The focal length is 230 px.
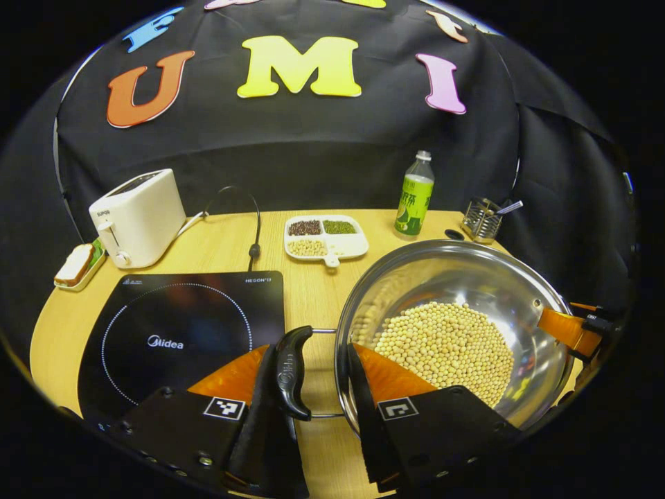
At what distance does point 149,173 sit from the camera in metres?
0.359

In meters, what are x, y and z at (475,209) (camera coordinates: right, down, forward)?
(0.344, -0.109, 0.443)

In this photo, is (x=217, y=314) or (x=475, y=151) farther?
(x=475, y=151)

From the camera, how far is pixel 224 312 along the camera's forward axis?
8.40 inches

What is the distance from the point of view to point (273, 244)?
1.354 ft

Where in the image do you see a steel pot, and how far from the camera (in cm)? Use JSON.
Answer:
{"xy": [465, 277], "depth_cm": 24.9}

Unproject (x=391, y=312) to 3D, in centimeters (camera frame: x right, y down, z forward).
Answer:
(6.6, 7.9, 23.0)

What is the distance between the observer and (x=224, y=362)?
0.528 feet

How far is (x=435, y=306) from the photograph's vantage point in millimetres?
249

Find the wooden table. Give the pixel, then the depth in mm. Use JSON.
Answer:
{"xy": [222, 246], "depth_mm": 403}

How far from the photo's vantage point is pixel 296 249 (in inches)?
14.81

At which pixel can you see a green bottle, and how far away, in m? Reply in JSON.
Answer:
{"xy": [415, 204], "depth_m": 0.394}

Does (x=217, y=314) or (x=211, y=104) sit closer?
(x=217, y=314)

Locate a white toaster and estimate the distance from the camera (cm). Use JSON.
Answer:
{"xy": [137, 218], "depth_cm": 26.5}

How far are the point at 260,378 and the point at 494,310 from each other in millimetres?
298

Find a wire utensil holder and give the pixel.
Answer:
[483, 221]

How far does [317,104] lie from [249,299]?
0.560m

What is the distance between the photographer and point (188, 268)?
0.334 meters

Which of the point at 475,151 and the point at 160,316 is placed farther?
the point at 475,151

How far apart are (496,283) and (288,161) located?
1.872ft

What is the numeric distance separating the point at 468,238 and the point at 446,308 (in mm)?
309

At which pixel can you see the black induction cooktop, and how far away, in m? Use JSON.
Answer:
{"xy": [181, 326], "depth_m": 0.186}

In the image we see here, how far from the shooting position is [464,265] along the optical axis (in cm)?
24.2
